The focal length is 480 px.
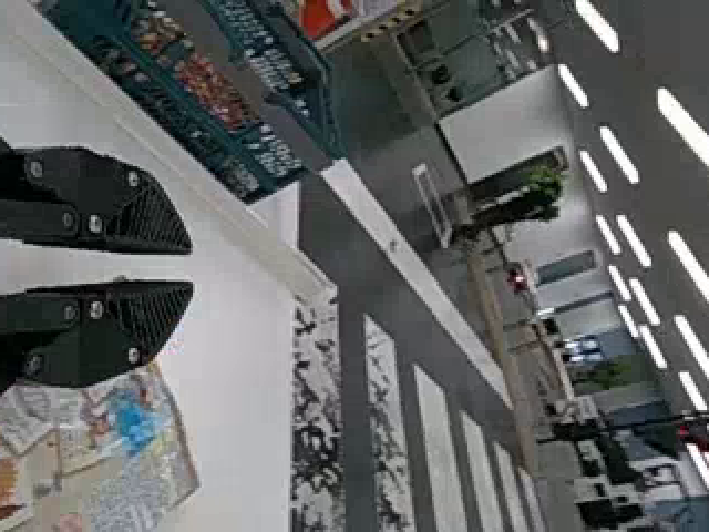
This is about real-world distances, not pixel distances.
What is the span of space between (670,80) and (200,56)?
19.811 ft

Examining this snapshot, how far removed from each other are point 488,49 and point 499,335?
4926 millimetres

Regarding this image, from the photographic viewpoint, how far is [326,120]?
629 millimetres

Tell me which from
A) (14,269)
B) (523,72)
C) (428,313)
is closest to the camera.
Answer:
(14,269)

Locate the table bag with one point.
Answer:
(103,448)

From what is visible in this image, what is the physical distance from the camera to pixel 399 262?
13.177 ft

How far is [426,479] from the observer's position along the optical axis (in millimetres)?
2861

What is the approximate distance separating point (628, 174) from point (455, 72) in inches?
129.69

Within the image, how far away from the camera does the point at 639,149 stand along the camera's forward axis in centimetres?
664.8

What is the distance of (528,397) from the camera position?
6.671 m

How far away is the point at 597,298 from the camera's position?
12.449 meters

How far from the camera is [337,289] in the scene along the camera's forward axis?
2719 millimetres

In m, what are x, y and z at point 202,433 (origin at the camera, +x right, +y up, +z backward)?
(-0.143, -0.157, -0.448)

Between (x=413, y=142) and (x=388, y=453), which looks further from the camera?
(x=413, y=142)

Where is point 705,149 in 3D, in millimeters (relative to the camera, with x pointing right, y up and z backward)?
(3410, 1132, -4719)

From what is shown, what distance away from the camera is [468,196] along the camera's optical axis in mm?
9974

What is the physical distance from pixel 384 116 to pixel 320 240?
343.9 centimetres

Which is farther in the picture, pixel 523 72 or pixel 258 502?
pixel 523 72
